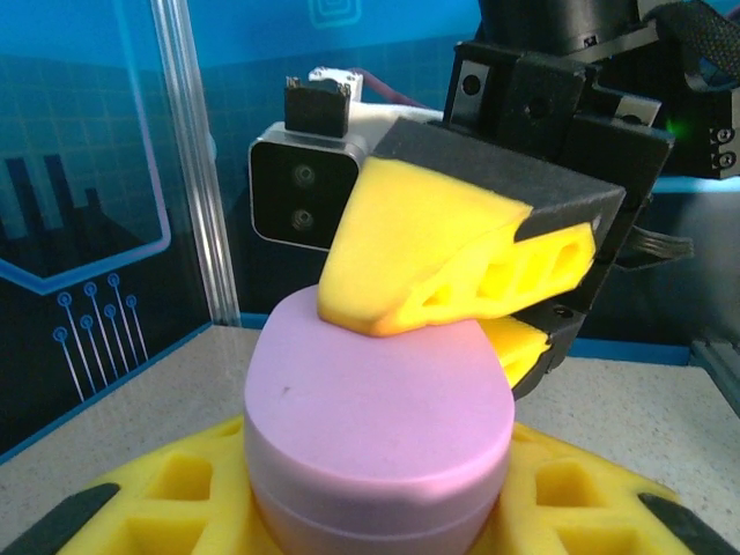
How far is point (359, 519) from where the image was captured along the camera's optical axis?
2.08 inches

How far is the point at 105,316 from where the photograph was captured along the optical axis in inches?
23.90

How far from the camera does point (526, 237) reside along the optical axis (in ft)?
0.274

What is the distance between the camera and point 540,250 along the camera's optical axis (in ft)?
0.292

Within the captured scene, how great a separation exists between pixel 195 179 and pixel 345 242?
721 mm

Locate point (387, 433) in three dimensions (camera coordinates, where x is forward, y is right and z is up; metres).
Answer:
(0.057, 0.002, -0.020)

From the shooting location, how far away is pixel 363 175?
0.299ft

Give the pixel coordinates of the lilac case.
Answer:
(376, 439)

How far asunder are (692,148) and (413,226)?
0.540ft

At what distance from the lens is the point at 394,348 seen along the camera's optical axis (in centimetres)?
7.5

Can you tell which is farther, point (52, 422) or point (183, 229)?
point (183, 229)

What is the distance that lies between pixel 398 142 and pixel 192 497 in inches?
3.12

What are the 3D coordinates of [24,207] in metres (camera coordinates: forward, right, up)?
(0.505, -0.392, 0.079)

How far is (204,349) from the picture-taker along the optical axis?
675 millimetres

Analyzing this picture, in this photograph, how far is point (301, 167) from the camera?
0.535 feet

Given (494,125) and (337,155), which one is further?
(337,155)

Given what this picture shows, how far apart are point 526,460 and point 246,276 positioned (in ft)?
2.533

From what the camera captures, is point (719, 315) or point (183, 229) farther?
point (183, 229)
